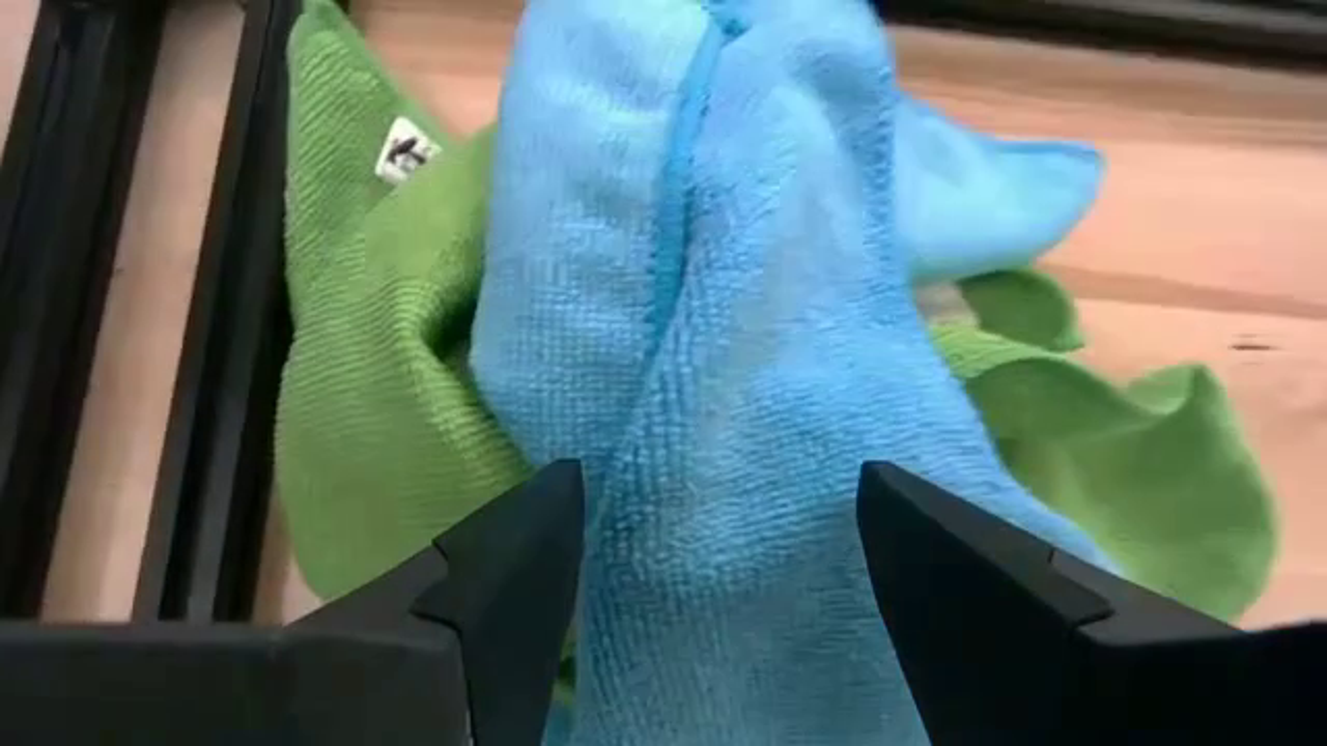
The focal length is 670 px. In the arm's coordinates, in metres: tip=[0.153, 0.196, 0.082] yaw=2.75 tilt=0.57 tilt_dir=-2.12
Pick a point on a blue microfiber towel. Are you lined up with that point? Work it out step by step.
Blue microfiber towel: at (724, 311)
Spot straight below the gripper: (725, 496)
Error right in the picture ≈ 0.000 m
Error up in the picture ≈ 0.032 m
Picture right, in the arm's axes = (cos(yaw), sin(yaw)) = (cos(2.75), sin(2.75)) = (-0.924, 0.382)
Picture up, in the arm's axes = (-sin(yaw), cos(yaw)) = (-0.382, -0.924)
Move = error right × picture right + error up × picture up = 0.000 × (-0.924, 0.382) + 0.032 × (-0.382, -0.924) = (-0.012, -0.030) m
New position = tip + move = (0.153, 0.196) + (-0.012, -0.030) = (0.141, 0.166) m
Distance to move = √((-0.012)² + (-0.030)²) = 0.032 m
Lined up (within 0.02 m)? 0.032 ≥ 0.02, so no
